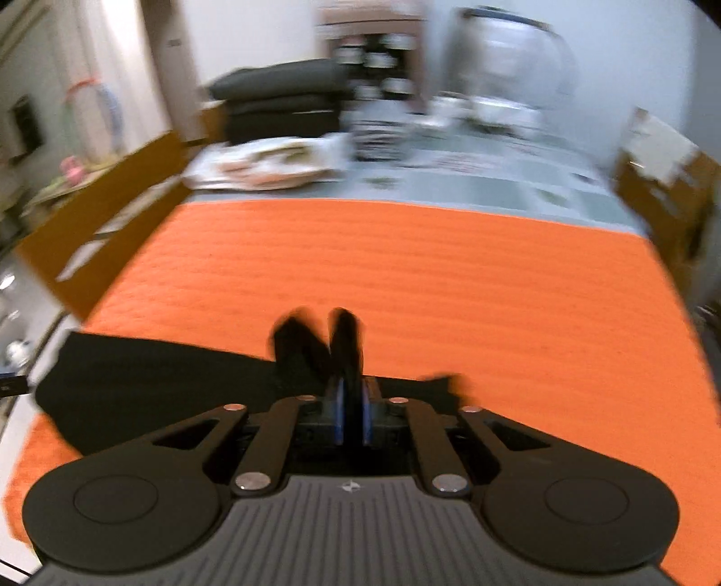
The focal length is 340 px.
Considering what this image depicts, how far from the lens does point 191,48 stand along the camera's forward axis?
86.4 cm

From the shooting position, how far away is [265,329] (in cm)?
34.0

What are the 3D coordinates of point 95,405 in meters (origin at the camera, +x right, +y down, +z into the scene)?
(-0.279, 0.110, 0.270)

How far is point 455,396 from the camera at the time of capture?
0.266 m

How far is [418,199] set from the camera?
1.583ft

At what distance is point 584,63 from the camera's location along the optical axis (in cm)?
67.3

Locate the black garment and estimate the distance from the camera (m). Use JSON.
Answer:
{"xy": [149, 387], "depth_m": 0.288}

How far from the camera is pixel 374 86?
74.6 cm

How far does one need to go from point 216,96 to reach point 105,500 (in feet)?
2.057

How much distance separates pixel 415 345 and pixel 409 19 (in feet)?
2.533

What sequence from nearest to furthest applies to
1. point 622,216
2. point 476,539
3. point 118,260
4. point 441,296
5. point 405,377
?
point 476,539 → point 405,377 → point 441,296 → point 622,216 → point 118,260

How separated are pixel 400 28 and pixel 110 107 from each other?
8.240 feet

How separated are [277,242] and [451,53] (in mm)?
836

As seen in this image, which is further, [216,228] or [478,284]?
[216,228]

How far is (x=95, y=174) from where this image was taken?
6.782ft

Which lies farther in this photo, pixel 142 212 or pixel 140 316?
pixel 142 212

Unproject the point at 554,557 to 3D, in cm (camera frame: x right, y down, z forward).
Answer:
(3.0, 3.8, 3.2)

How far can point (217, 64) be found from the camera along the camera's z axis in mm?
918
